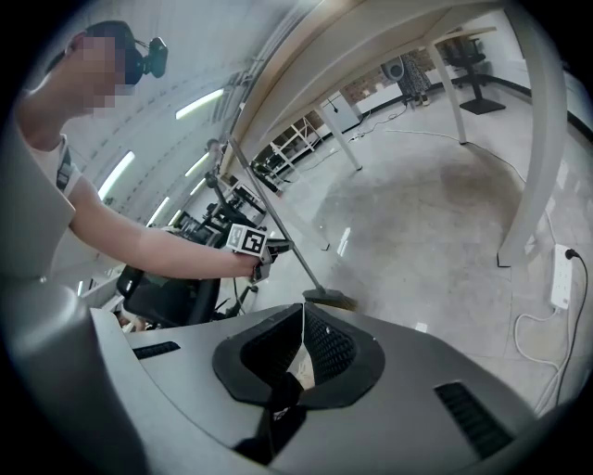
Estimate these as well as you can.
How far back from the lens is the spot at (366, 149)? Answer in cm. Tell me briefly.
The estimated depth of the spot at (366, 149) from the camera is 127 centimetres.
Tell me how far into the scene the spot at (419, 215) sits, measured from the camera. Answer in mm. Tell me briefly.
Looking through the camera, the spot at (419, 215) is about 557 millimetres away.
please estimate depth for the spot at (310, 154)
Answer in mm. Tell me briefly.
The camera sees the spot at (310, 154) at a depth of 2826 millimetres.
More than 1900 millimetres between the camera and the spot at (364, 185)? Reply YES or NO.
NO.
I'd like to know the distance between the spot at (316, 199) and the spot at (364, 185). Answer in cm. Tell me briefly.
The straight-line distance between the spot at (316, 199) and the spot at (364, 185) is 51 centimetres.
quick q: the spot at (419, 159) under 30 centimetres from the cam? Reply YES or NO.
NO.
